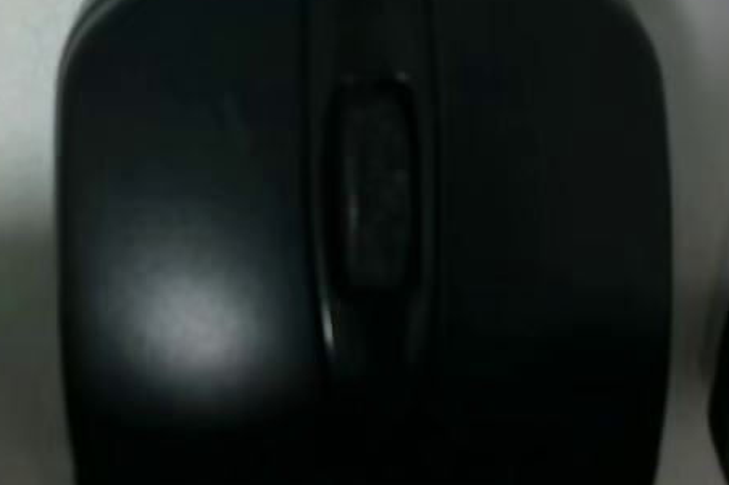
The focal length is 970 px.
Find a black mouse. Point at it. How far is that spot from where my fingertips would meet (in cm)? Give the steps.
Where the fingertips would meet: pixel (298, 374), depth ≈ 12.4 cm
Black mouse: pixel (365, 210), depth ≈ 9.1 cm
Forward = object depth − fingertip depth = 9.1 − 12.4 = -3.3 cm
Right of the fingertips ≈ 0.5 cm
Down from the fingertips ≈ -2.3 cm
Total distance = √(forward² + right² + down²) = √((-3.3)² + 0.5² + (-2.3)²) = 4.1 cm
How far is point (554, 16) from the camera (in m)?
0.093
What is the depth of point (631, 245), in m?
0.095
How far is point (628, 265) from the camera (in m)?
0.095
